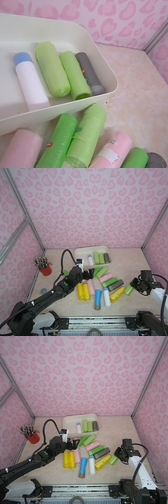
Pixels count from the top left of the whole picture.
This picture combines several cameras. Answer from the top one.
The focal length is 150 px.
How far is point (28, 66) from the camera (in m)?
0.338
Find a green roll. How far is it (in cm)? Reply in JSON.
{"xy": [55, 160], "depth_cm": 26.0}
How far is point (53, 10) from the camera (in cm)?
47.6
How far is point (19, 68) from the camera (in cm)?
33.6
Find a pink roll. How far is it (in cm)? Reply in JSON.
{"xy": [19, 156], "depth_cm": 23.8}
